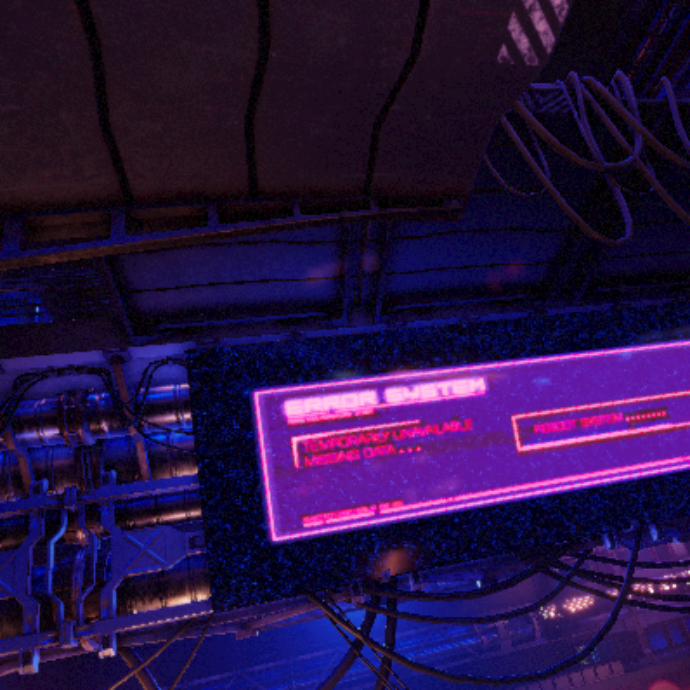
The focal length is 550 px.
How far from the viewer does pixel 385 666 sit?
28.4ft

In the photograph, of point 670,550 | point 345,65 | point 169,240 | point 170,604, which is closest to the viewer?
point 345,65

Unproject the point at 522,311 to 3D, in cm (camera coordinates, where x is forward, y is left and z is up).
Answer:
(1110, -365, 64)

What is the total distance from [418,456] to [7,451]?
7.71 metres

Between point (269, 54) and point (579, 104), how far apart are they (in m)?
5.40

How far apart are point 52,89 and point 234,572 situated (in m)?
7.56

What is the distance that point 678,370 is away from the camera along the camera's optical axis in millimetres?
10984

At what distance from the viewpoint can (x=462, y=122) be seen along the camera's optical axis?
395 cm

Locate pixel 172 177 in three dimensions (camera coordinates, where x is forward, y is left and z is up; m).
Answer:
(4.05, 1.15, 1.12)

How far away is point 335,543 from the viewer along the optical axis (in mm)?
9245

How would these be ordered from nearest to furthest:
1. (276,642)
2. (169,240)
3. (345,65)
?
(345,65), (169,240), (276,642)

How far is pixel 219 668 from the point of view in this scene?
36.9 m

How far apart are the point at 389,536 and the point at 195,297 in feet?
17.4

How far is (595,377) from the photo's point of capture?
421 inches

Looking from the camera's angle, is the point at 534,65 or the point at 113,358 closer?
the point at 534,65

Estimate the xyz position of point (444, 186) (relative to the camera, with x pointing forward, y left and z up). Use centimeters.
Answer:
(443, -80, 122)

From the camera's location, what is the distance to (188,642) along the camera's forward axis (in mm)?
37690

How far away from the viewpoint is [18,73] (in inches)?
130

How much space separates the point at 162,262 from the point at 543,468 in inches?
298

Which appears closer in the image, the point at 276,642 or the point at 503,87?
the point at 503,87

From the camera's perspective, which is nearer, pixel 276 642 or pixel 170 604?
pixel 170 604

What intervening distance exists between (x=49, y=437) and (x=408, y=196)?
8.66 metres

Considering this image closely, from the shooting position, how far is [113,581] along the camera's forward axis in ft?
29.5
